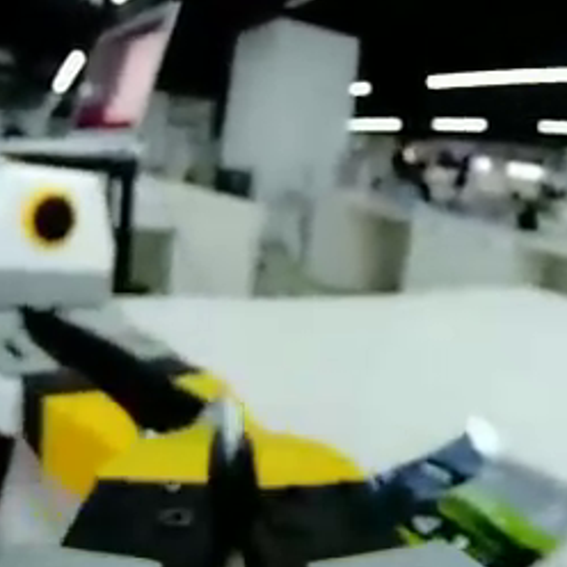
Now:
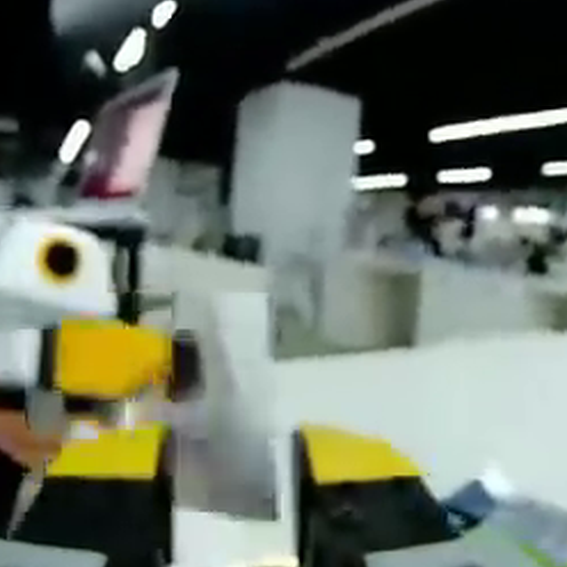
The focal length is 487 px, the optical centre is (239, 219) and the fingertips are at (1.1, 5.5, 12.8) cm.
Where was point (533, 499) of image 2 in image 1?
[520, 461]
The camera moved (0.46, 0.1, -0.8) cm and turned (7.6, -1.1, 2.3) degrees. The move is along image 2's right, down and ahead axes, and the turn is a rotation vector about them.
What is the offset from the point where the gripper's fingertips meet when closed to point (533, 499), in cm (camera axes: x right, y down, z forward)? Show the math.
Same point in image 1: (520, 461)
Lens distortion: too large to triangulate
Estimated depth: about 24.6 cm
Right of the camera: about 20.2 cm
Down from the camera: about 19.2 cm
From the fingertips = (right, down, depth) - fingertips = (20.2, 19.2, 24.6) - (1.1, 5.5, 12.8) = (19.1, 13.7, 11.8) cm
Would closing now pinch that exact spot? no
